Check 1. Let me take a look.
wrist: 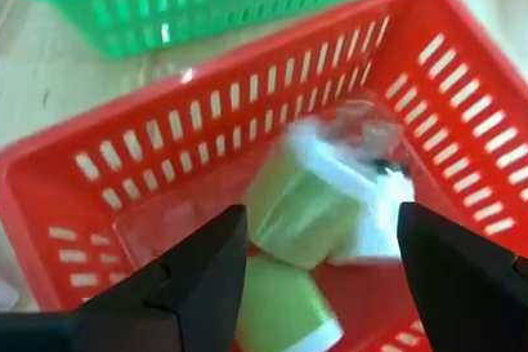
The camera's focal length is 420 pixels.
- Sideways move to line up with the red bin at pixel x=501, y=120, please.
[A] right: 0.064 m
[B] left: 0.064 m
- A
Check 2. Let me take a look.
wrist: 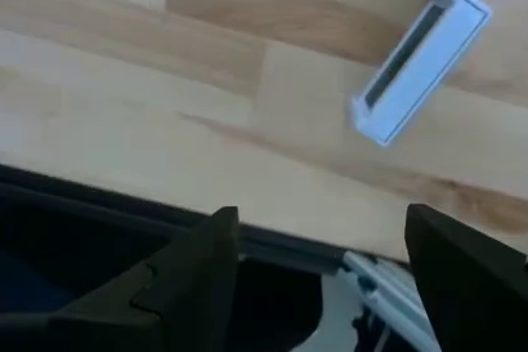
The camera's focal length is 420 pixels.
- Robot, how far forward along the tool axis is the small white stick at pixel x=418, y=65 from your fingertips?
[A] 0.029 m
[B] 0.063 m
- B
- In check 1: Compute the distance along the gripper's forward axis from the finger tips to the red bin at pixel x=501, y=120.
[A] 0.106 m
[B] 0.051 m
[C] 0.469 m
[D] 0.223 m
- B
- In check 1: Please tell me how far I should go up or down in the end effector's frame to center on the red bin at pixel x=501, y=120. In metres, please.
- Up: 0.015 m
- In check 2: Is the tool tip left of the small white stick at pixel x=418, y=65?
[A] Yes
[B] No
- A
